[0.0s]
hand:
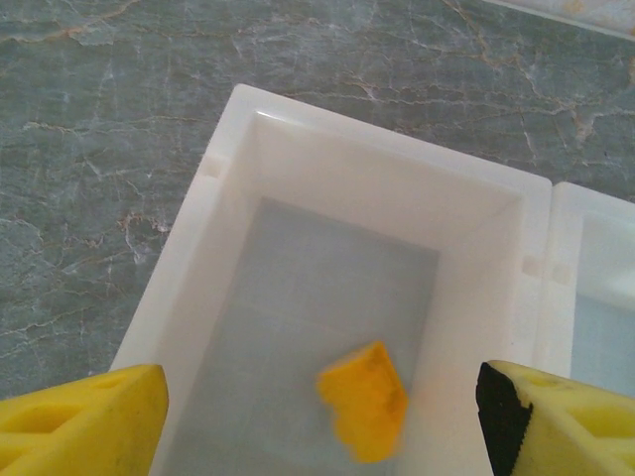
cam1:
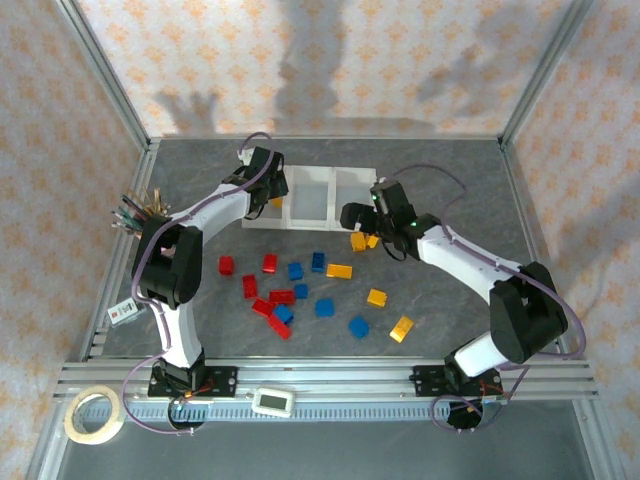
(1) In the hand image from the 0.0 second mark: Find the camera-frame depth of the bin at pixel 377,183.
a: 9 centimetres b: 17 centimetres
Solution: b
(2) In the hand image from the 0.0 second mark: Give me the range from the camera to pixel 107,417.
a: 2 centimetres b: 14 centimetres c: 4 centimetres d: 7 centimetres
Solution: d
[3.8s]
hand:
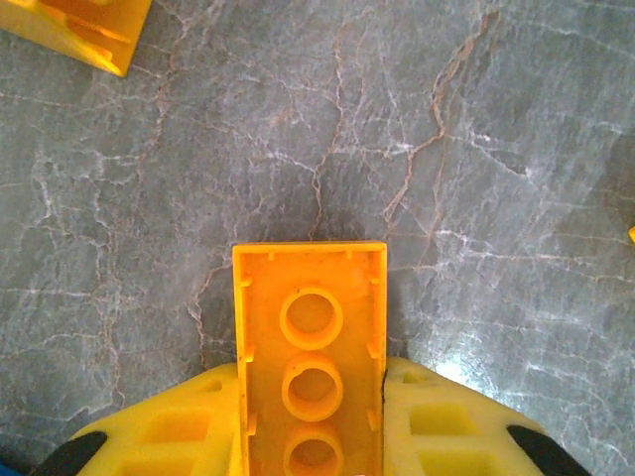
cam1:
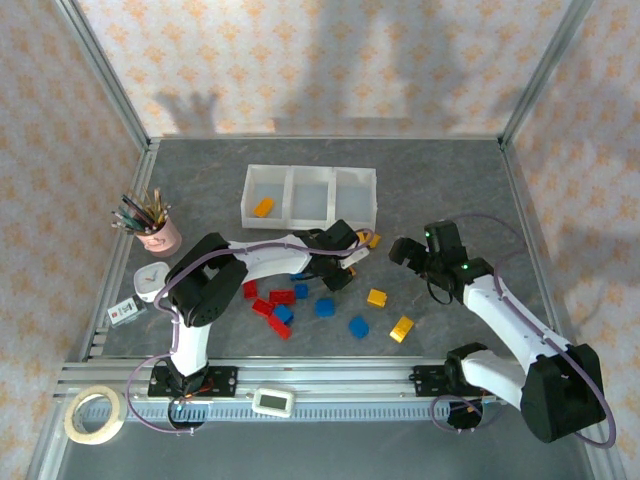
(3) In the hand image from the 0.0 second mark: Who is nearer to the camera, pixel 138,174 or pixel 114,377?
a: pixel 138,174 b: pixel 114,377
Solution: b
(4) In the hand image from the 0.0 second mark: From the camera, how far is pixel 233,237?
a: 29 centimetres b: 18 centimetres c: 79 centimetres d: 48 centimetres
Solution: b
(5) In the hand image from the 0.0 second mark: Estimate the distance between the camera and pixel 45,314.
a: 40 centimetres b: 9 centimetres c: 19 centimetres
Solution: c
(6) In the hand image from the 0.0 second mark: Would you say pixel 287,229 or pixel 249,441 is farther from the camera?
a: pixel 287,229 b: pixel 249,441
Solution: a
